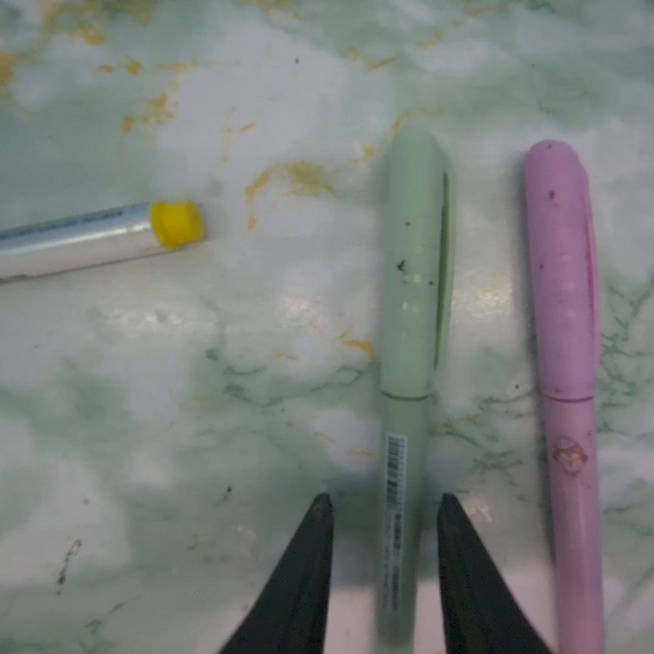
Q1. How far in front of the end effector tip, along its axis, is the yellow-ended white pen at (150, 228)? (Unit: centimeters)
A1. 1.5 cm

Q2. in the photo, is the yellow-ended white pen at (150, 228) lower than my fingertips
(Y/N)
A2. N

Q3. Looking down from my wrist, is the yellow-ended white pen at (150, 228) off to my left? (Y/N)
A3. Y

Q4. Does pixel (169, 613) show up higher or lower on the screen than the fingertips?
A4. lower

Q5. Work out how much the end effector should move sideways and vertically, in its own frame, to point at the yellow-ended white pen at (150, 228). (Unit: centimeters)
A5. 4.9 cm left, 6.7 cm up

